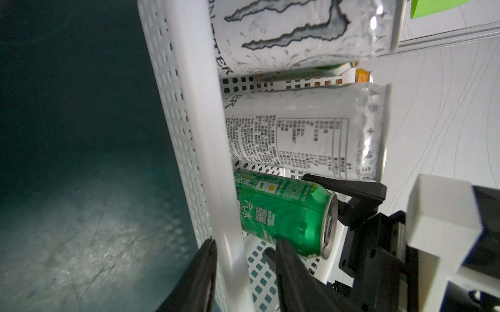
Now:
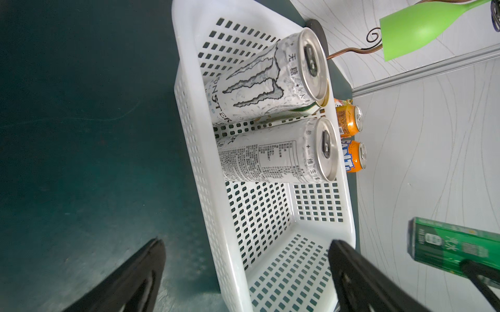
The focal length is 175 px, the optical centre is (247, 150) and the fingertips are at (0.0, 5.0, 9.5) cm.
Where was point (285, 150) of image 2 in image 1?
[326, 131]
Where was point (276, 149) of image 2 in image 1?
[310, 127]
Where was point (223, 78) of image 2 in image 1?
out of view
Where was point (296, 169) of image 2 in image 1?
[338, 163]
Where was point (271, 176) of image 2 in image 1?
[291, 164]
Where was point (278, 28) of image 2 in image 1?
out of view
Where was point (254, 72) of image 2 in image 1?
out of view
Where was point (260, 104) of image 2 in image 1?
[292, 47]
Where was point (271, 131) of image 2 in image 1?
[300, 97]
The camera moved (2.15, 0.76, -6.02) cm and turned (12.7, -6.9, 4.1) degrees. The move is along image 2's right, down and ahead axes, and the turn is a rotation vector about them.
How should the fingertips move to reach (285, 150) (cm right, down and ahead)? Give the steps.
In image 1: (326, 131)
Lens distortion: small
Without the rotation = (326, 131) rotated by (-12.7, 6.9, -4.1) degrees = (352, 163)
Disparity in x = 352 - 285 = 67 px
Pixels from centre = 352 - 247 = 105 px
Depth = (focal length · move right - pixels from centre · move ahead) / disparity = (175 · 2.15 - 105 · (-6.02)) / 67 = (376.25 - (-632.1)) / 67 = 1008.35 / 67 = 15.1 cm
Right of the camera = (x - centre x) · depth / focal length = (285 - 247) · 15.1 / 175 = 3.3 cm
Down from the camera = (y - centre y) · depth / focal length = (150 - 150) · 15.1 / 175 = 0.0 cm
From the fingertips = (right, down, depth) - fingertips = (3.3, 0.0, 15.1) - (0.0, 5.0, 9.5) = (3.3, -5.0, 5.6) cm
Would the fingertips close on that exact spot? no
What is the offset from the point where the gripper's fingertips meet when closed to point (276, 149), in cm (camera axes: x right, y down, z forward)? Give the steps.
In image 1: (310, 127)
Lens distortion: small
Without the rotation = (310, 127) rotated by (-12.7, 6.9, -4.1) degrees = (334, 160)
Disparity in x = 334 - 276 = 58 px
Pixels from centre = 334 - 247 = 87 px
Depth = (focal length · move right - pixels from centre · move ahead) / disparity = (175 · 2.15 - 87 · (-6.02)) / 58 = (376.25 - (-523.74)) / 58 = 899.99 / 58 = 15.5 cm
Right of the camera = (x - centre x) · depth / focal length = (276 - 247) · 15.5 / 175 = 2.6 cm
Down from the camera = (y - centre y) · depth / focal length = (149 - 150) · 15.5 / 175 = -0.1 cm
From the fingertips = (right, down, depth) - fingertips = (2.6, -0.1, 15.5) - (0.0, 5.0, 9.5) = (2.6, -5.1, 6.0) cm
Would the fingertips close on that exact spot? no
